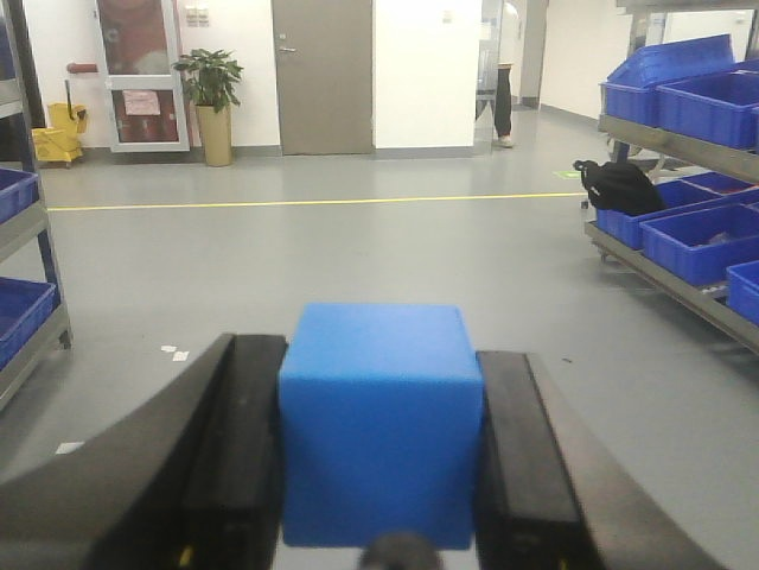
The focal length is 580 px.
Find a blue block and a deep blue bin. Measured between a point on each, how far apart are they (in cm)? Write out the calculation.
Blue block: at (381, 380), depth ≈ 9.2 cm
Deep blue bin: at (17, 183), depth ≈ 180.2 cm
Difference in the image plane ≈ 109.5 cm
Depth difference = 180.2 - 9.2 = 171.0 cm
Straight-line distance = √(difference in the image plane² + depth difference²) = √(109.5² + 171.0²) = 203.1 cm
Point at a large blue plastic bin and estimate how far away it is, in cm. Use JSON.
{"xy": [25, 299], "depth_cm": 197.4}
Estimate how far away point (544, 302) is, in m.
2.470
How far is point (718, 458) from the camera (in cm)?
157.5
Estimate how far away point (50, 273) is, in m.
2.032
